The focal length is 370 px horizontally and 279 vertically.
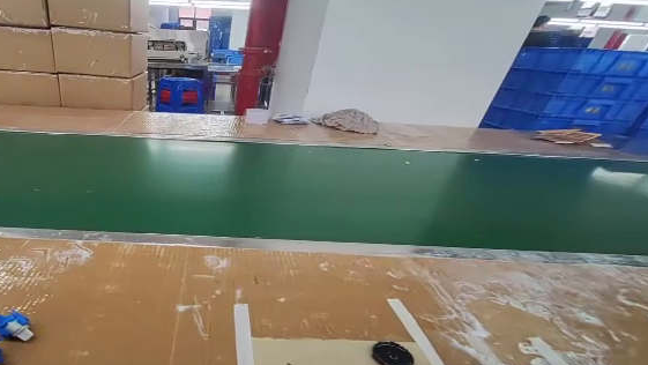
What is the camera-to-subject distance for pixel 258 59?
6.068 ft

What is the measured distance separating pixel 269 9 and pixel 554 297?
184.9 centimetres

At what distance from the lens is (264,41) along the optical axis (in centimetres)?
182.1

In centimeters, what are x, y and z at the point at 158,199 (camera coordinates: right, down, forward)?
(-66.2, 9.0, 139.8)

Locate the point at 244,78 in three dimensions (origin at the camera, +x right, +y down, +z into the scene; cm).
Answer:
(-41.4, -72.3, 193.2)

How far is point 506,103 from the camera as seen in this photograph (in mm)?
2240

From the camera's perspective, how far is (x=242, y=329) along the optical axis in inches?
14.25

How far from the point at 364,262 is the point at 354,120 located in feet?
3.087

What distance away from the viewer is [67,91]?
1314mm

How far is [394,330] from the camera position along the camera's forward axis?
42.1 centimetres

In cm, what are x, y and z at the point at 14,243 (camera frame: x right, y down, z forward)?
(-40.8, 10.9, 39.7)

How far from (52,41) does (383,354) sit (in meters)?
1.661

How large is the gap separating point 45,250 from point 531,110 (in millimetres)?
2230

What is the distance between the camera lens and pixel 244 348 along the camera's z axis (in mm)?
340

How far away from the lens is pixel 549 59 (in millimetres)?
2042

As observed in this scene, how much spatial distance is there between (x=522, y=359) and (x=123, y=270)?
1.409 feet

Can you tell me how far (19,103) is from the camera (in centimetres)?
128.1
